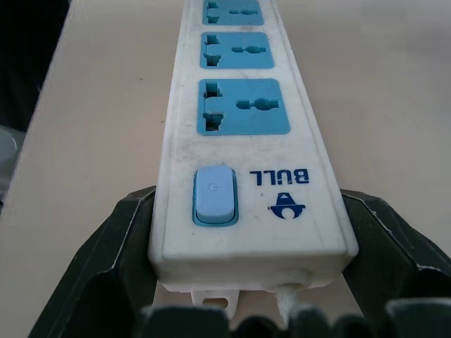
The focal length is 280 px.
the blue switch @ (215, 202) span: 18 millimeters
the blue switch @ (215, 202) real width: 11 millimeters
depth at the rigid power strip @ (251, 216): 75 millimeters
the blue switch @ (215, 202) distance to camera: 75 millimeters
